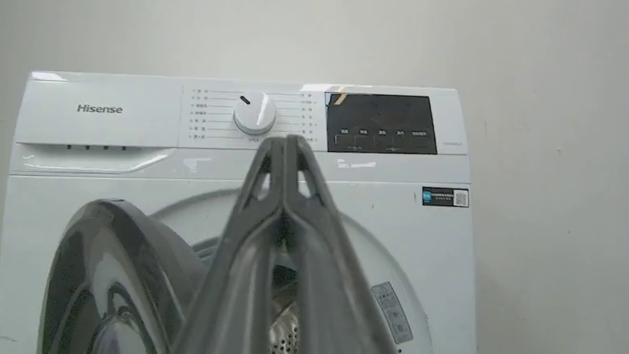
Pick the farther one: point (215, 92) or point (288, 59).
It's point (288, 59).
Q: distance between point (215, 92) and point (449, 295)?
Approximately 41.8 cm.
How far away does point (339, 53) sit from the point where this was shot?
Somewhere near 104.9 cm.
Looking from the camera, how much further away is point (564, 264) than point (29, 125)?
Something like 71.1 cm.
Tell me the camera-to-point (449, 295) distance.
It's about 55.2 cm away.
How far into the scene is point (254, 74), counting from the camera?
Roughly 101.7 cm from the viewpoint.
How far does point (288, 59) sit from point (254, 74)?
About 10.2 cm.
